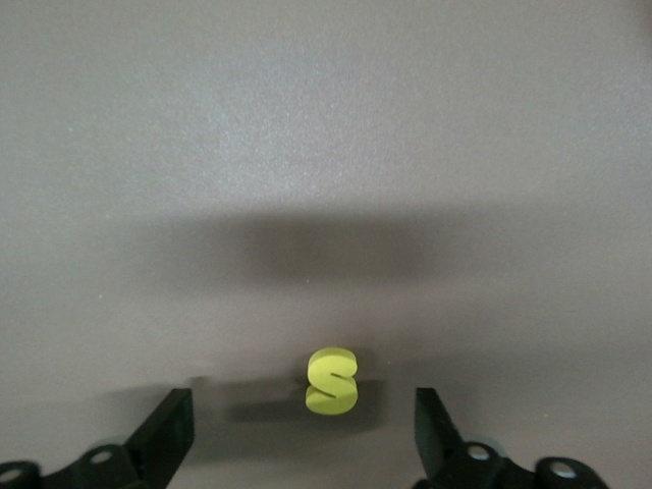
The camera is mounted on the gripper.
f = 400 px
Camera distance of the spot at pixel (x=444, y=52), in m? 0.144
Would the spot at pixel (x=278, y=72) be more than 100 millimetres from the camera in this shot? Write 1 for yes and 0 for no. 1
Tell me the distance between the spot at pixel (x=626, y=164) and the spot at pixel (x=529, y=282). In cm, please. 5.8
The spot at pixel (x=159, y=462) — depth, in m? 0.122
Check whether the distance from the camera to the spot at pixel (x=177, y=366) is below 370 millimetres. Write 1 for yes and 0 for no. 1
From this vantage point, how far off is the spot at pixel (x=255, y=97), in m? 0.145
